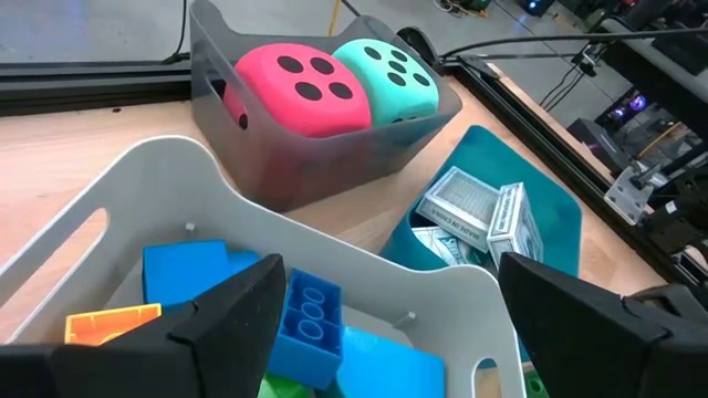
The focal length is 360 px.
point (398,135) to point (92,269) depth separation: 11.2cm
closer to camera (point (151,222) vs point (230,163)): point (151,222)
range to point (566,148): 53.5cm
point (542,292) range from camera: 8.5cm
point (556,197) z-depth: 32.9cm
